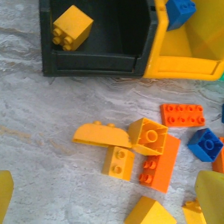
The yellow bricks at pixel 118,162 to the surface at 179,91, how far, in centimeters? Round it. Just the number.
15

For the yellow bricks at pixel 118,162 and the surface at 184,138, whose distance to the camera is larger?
surface at 184,138

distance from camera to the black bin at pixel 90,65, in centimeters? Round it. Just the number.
21

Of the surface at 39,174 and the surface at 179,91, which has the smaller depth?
surface at 39,174

